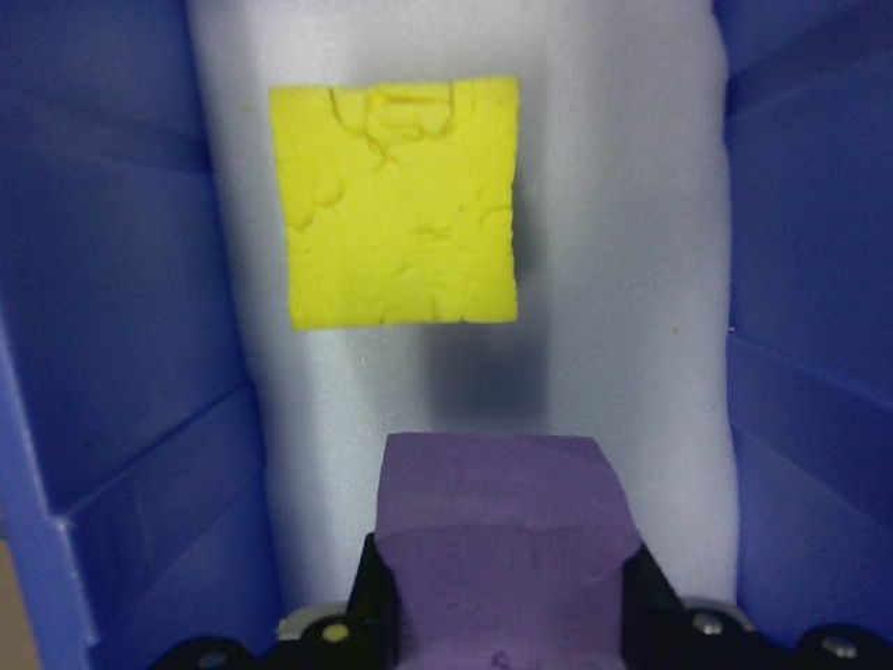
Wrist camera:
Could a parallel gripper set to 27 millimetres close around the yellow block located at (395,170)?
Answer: No
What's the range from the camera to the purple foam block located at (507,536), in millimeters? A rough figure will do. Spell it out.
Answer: One hundred thirty-one millimetres
